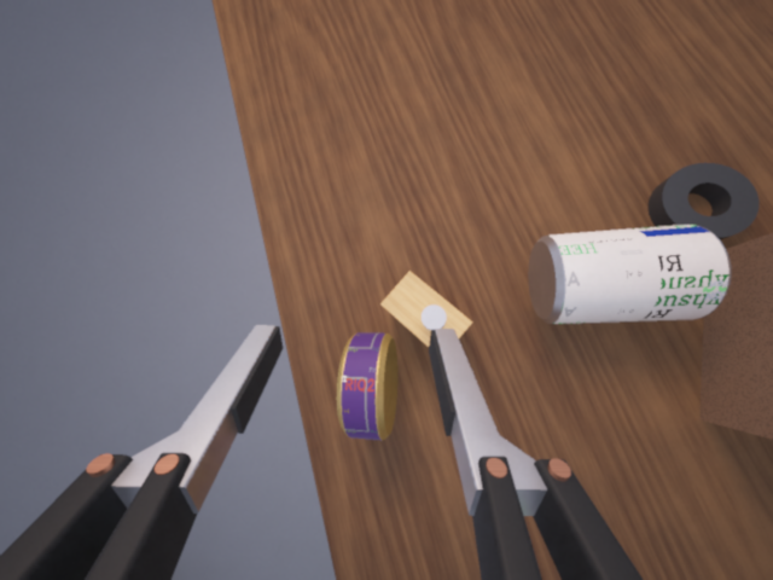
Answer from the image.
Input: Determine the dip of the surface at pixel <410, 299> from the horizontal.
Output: approx. 0°
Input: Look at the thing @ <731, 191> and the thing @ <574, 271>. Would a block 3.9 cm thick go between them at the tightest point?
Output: nope
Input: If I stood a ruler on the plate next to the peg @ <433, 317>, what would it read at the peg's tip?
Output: approx. 1.4 cm
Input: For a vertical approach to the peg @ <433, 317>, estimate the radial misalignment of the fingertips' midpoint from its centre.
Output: approx. 3.7 cm
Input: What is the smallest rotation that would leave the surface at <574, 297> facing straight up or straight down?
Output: approx. 35°
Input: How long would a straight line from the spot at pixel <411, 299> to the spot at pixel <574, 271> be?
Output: approx. 12.1 cm
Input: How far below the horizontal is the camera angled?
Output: approx. 75°
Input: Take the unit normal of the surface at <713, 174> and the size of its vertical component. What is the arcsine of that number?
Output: approx. 90°
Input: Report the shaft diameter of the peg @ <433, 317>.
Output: approx. 1.9 cm
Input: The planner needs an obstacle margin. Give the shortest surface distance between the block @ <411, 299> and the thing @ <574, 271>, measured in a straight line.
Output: approx. 6.0 cm
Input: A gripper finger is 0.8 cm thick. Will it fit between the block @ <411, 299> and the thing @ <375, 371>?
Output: yep
